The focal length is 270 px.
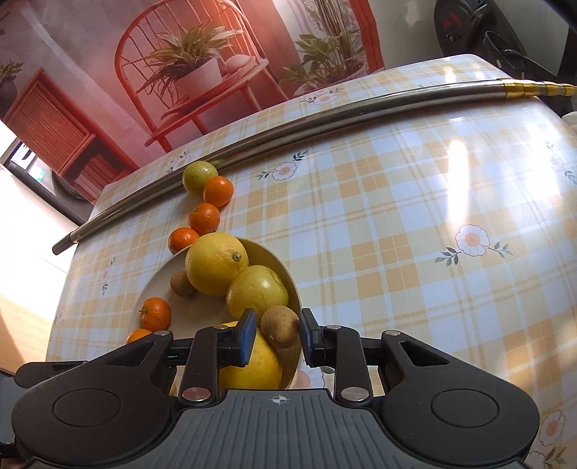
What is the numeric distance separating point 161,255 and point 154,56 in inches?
23.84

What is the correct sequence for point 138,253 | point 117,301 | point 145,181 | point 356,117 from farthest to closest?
1. point 145,181
2. point 138,253
3. point 117,301
4. point 356,117

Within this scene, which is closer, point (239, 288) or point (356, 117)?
point (239, 288)

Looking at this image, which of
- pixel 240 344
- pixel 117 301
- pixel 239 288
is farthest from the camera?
pixel 117 301

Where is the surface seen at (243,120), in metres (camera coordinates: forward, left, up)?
(0.432, 0.056, 0.231)

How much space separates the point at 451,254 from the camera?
7.05 inches

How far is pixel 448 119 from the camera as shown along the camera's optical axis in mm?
242

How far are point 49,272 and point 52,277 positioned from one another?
28 millimetres

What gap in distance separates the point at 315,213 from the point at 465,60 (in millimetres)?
426

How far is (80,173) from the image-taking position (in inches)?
25.27

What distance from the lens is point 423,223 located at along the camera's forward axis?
7.96 inches

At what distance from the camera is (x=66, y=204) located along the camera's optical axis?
1078 mm

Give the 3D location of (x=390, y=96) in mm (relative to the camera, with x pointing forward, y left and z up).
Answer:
(262, -136, 185)

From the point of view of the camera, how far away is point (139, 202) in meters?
0.40

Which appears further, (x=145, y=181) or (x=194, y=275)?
(x=145, y=181)

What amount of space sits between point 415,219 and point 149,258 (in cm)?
31.9

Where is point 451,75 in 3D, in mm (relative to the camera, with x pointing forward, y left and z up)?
(282, -273, 274)

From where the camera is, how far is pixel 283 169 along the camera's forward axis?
310 millimetres

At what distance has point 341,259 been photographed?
22.1 centimetres

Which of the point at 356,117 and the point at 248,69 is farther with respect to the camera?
the point at 248,69

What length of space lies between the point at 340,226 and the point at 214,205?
15.1cm

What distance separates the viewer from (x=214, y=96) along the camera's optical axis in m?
0.70

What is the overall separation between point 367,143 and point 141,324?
31.5 centimetres
